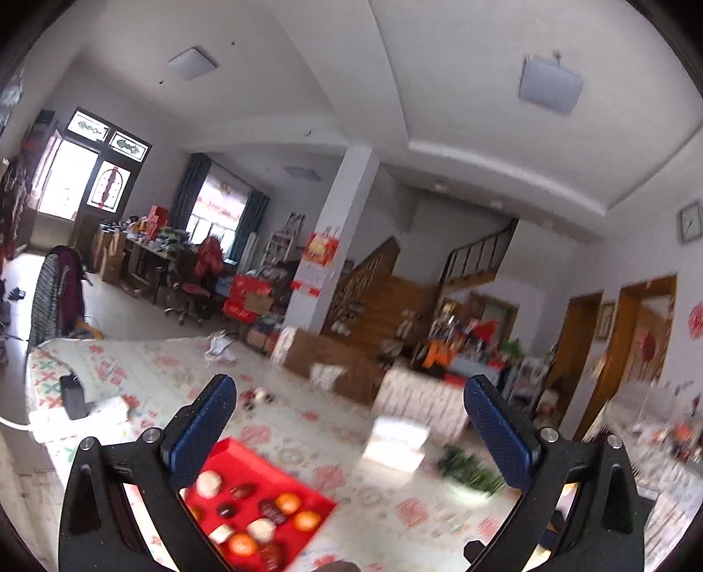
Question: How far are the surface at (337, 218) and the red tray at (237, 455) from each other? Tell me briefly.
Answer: About 2.76 m apart.

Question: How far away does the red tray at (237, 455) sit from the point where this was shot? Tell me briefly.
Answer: Approximately 0.41 m.

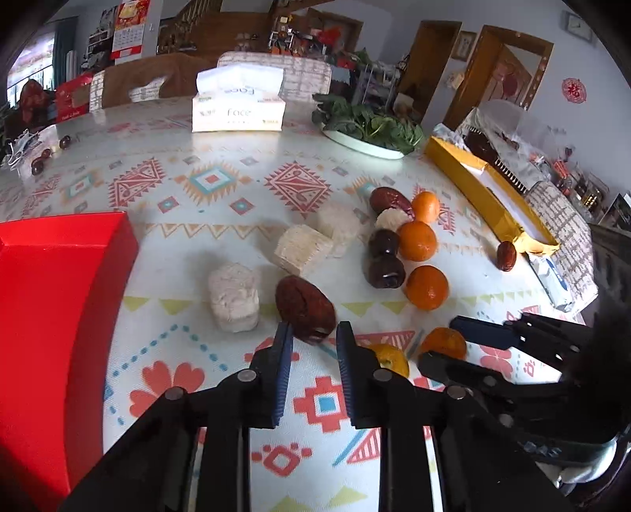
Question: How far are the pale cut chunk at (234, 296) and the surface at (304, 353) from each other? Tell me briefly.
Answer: About 0.05 m apart.

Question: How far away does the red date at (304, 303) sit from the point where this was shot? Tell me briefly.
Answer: Approximately 0.13 m.

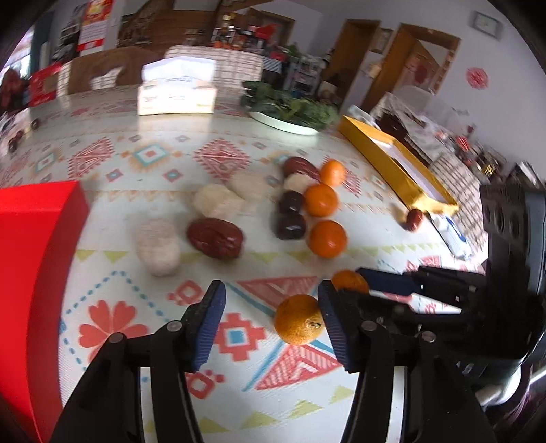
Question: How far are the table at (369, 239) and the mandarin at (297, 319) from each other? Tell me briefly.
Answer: About 0.16 m apart.

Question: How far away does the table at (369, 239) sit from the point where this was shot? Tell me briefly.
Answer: Approximately 0.23 m.

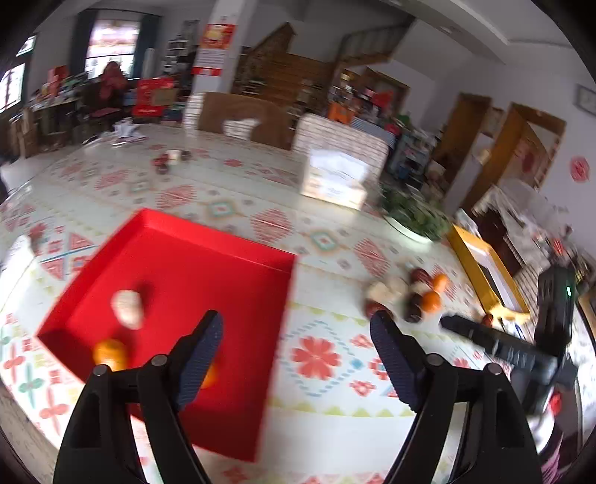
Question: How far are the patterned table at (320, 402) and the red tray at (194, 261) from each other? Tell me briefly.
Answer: About 0.22 m apart.

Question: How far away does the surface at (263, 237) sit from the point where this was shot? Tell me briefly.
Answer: Approximately 0.35 m.

